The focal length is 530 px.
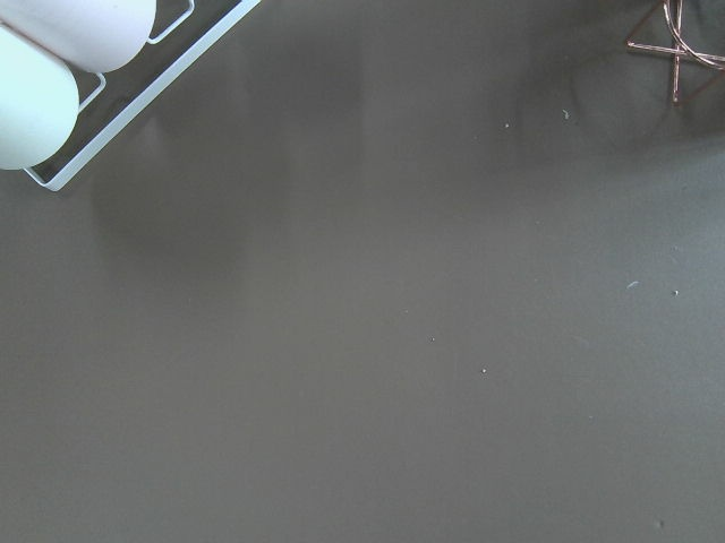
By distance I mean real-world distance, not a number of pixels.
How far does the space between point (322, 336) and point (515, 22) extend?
0.930 ft

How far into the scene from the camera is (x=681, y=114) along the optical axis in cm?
40.1

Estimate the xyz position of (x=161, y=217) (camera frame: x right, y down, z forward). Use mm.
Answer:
(-147, -42, 384)

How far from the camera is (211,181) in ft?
1.273

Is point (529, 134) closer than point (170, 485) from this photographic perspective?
No

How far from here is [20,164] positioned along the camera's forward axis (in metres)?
0.298

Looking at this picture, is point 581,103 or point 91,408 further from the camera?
point 581,103

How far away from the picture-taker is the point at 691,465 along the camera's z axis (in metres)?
0.371

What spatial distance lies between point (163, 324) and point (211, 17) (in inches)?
9.22

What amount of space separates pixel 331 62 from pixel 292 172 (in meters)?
0.091

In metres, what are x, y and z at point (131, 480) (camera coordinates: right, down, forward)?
(-0.159, 0.142, 0.362)

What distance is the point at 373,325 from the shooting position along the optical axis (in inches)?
14.88

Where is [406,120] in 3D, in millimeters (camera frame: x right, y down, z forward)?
(32, -116, 396)

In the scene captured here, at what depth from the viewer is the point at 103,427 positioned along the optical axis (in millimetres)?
366

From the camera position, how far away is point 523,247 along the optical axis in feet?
1.270

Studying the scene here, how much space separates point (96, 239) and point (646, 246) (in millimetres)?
402

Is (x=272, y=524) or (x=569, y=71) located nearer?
(x=272, y=524)

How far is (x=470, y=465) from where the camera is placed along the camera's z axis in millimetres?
368

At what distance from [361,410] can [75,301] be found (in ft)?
0.717

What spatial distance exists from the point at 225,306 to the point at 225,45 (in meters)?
0.198

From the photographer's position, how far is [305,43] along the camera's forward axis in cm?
40.2
